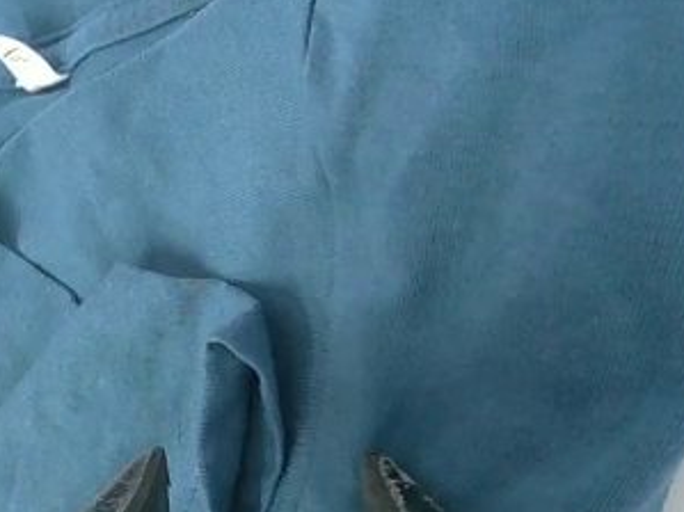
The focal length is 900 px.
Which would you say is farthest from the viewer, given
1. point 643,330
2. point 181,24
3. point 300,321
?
point 181,24

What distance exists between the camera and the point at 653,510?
0.12m

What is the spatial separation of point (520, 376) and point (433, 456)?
0.059 ft

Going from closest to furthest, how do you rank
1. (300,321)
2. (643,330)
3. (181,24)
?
1. (643,330)
2. (300,321)
3. (181,24)

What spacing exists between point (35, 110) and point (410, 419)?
10.2 cm

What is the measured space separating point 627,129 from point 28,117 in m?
0.12

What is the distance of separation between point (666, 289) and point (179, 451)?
8.2 centimetres

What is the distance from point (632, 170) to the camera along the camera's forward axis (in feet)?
0.39

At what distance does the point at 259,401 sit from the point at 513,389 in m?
0.04

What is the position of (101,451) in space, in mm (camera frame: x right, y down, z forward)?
(-43, 35, 156)

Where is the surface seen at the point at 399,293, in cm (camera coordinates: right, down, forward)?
(0.8, 0.6, 13.5)

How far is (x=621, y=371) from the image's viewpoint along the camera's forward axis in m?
0.12

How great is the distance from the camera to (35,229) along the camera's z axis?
17.6 cm

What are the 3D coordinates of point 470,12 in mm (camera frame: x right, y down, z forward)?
(18, -34, 132)

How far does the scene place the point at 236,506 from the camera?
0.15 metres

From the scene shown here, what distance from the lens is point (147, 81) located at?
0.16 metres

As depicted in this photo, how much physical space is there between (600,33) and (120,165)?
88 millimetres

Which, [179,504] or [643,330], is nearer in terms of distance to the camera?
[643,330]

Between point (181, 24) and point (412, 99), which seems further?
point (181, 24)

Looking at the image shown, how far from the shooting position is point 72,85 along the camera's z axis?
17.9 centimetres

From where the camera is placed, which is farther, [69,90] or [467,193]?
[69,90]

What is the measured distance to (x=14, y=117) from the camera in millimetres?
184

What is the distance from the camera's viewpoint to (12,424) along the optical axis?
0.17 metres
